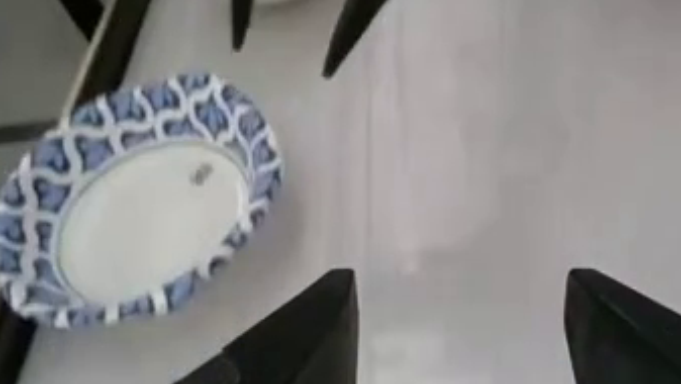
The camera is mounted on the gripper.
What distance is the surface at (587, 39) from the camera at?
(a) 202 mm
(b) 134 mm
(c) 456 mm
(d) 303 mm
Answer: c
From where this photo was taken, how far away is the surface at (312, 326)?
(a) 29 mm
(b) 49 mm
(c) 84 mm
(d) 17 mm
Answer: c
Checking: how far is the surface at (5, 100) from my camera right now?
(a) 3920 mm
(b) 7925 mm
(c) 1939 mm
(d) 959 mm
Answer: c
